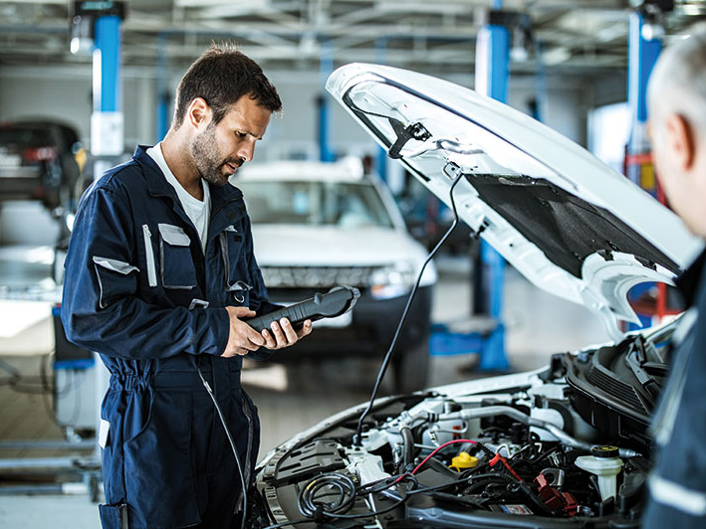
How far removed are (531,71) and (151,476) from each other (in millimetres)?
18605

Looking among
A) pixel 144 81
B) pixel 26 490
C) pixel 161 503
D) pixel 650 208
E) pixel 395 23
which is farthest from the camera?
pixel 144 81

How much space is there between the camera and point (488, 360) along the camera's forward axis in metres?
6.51

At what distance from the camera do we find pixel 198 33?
1074cm

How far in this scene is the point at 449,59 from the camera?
17.1 metres

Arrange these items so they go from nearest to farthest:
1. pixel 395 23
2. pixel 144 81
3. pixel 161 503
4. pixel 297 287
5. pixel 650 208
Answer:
pixel 650 208, pixel 161 503, pixel 297 287, pixel 395 23, pixel 144 81

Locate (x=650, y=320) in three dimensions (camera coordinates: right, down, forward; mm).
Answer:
(2183, 413, 5821)

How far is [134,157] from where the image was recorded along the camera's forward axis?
6.72 ft

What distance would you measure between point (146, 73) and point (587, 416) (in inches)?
719

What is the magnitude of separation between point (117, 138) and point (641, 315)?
3.83 metres

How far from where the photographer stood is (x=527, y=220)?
226cm

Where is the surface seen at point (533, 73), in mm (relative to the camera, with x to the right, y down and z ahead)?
(4445, -4727, 19660)

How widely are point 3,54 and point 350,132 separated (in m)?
8.07

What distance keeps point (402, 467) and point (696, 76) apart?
1.32m

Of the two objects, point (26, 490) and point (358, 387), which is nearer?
point (26, 490)

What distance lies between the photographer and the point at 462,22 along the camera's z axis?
1419 cm

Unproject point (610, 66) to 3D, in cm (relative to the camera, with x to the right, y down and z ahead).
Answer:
(597, -460, 1840)

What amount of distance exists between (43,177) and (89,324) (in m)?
10.7

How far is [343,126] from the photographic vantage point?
2027 centimetres

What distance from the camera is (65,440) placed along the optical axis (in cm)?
484

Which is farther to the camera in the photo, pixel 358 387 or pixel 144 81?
pixel 144 81

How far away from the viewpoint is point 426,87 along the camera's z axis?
1.71m
